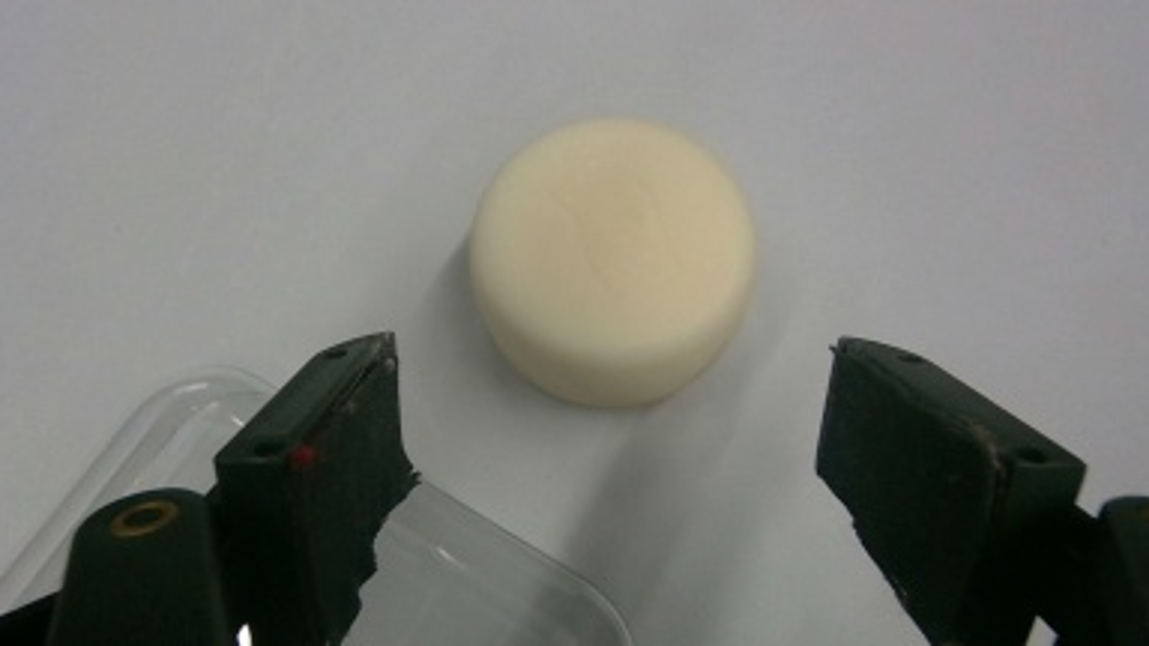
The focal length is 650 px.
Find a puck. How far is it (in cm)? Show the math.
Position in the image: (611, 258)
Edge pixels: (468, 264), (755, 264)
Apparent size = 755 - 468 = 287 px
True size ≈ 6.2 cm
Distance = focal length · true size / apparent size = 650 · 6.2 / 287 = 14.0 cm
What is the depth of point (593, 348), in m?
0.133
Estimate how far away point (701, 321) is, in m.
0.135
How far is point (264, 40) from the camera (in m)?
0.212
